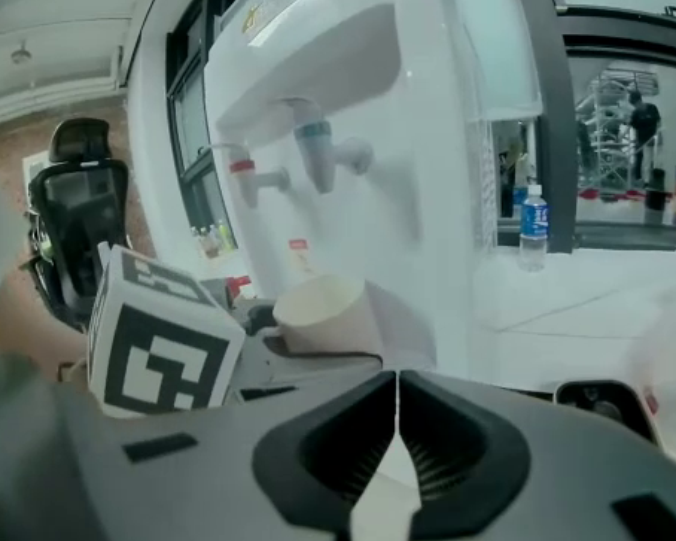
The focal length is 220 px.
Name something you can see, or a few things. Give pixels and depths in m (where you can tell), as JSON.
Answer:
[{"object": "cup", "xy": [320, 313]}, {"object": "dispenser", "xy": [346, 105], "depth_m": 0.156}]

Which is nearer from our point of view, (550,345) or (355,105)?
(355,105)

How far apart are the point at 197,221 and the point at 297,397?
2198 mm

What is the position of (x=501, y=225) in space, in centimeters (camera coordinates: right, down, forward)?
(52.2, -14.6, 60.0)

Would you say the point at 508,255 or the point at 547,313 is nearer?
the point at 547,313

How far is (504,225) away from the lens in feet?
1.951

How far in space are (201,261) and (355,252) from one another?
1.546m

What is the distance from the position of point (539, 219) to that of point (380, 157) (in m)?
0.437

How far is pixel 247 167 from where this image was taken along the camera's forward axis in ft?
0.675

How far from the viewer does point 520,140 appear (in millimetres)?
520

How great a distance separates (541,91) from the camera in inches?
13.06

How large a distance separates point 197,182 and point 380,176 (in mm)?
2145

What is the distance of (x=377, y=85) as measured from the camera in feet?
0.437

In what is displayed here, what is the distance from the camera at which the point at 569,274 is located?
0.351 metres

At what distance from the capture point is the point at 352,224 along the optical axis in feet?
0.677

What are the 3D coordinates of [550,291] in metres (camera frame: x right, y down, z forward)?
(0.439, 0.051, 0.343)

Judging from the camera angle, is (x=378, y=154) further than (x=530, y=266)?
No

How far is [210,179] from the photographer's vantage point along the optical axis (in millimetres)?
1663
